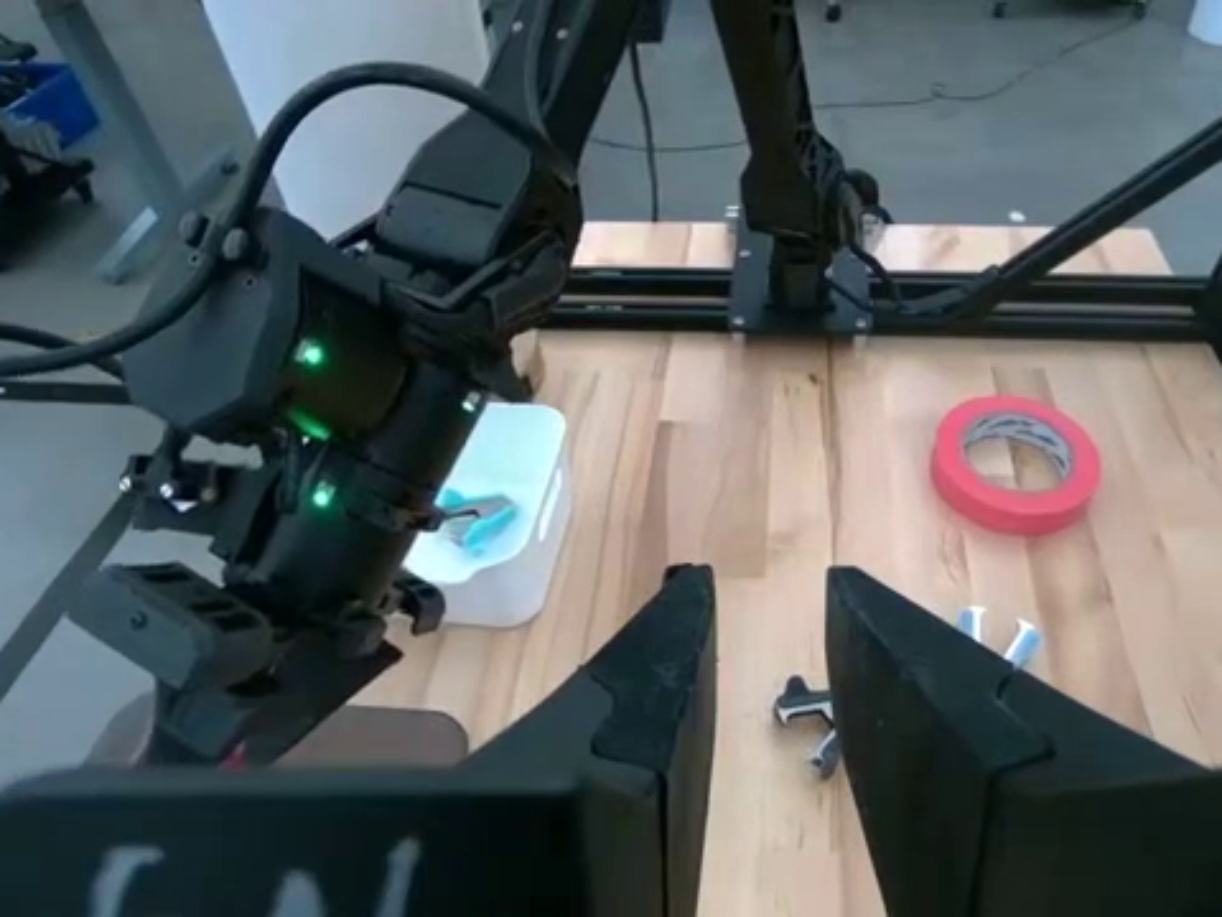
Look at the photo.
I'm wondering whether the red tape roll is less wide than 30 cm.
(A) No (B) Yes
B
